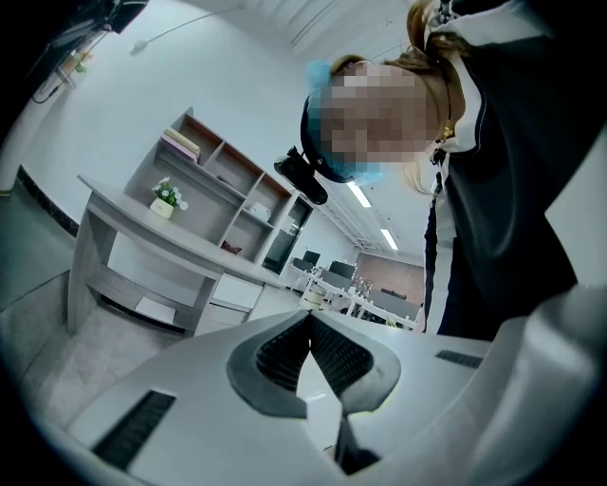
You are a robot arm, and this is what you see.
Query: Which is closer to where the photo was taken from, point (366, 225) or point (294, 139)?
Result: It looks like point (294, 139) is nearer.
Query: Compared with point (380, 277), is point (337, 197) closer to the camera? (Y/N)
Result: Y
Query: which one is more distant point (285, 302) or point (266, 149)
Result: Probably point (285, 302).
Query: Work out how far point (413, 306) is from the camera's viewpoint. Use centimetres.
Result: Approximately 179cm.
